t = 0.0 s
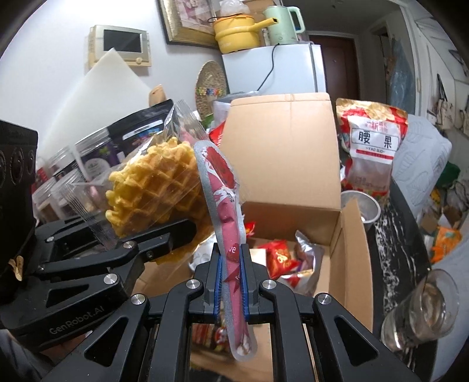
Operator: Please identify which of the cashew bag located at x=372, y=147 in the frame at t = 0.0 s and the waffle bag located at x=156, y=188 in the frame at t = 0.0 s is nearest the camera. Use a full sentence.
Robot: Of the cashew bag located at x=372, y=147 in the frame at t = 0.0 s and the waffle bag located at x=156, y=188 in the frame at t = 0.0 s, nearest the camera position is the waffle bag.
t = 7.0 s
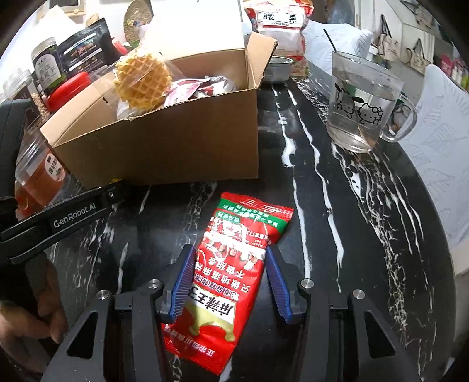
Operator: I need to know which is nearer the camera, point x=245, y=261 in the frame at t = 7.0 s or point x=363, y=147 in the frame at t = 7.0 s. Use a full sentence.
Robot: Between point x=245, y=261 in the frame at t = 7.0 s and point x=363, y=147 in the frame at t = 7.0 s, the one that comes first in depth is point x=245, y=261 in the frame at t = 7.0 s.
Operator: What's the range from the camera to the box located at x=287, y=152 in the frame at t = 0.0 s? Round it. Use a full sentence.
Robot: The box located at x=287, y=152 in the frame at t = 0.0 s lies at roughly 29 cm from the camera.
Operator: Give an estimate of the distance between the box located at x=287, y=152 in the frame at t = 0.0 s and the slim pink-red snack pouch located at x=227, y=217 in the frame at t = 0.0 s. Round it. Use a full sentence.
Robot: The distance separating the box located at x=287, y=152 in the frame at t = 0.0 s and the slim pink-red snack pouch located at x=227, y=217 in the frame at t = 0.0 s is roughly 23 cm.
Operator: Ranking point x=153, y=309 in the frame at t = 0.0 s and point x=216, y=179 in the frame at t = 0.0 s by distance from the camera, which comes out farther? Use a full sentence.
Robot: Of point x=153, y=309 in the frame at t = 0.0 s and point x=216, y=179 in the frame at t = 0.0 s, the more remote from the camera is point x=216, y=179 in the frame at t = 0.0 s.
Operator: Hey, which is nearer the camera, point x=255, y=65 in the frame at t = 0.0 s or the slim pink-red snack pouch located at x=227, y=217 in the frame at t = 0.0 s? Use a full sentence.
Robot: Weighing point x=255, y=65 in the frame at t = 0.0 s against the slim pink-red snack pouch located at x=227, y=217 in the frame at t = 0.0 s for camera distance, the nearer is the slim pink-red snack pouch located at x=227, y=217 in the frame at t = 0.0 s.
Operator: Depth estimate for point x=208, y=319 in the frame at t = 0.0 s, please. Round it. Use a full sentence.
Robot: Seen from the camera, point x=208, y=319 in the frame at t = 0.0 s lies at a depth of 7 cm.
